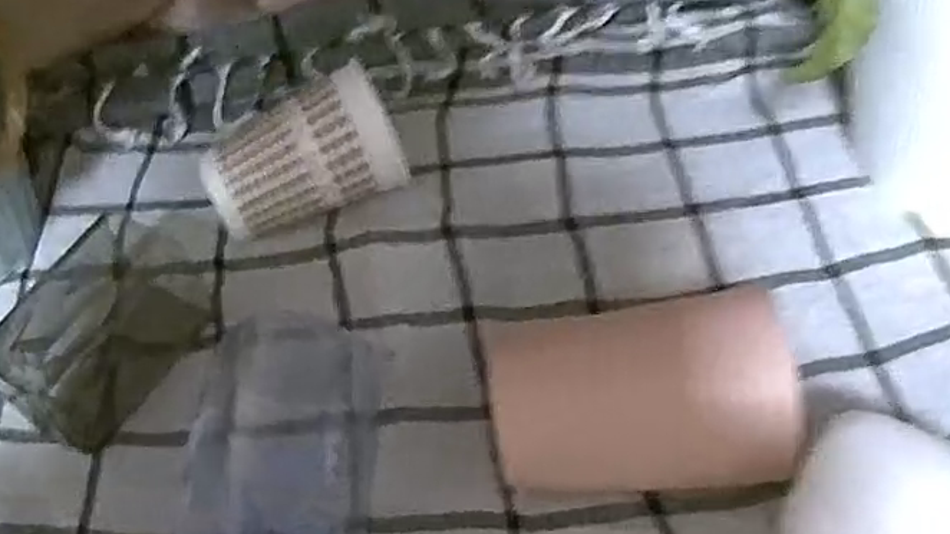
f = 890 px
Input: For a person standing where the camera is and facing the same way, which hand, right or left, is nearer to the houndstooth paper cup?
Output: left
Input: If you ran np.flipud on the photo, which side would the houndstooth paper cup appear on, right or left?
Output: left
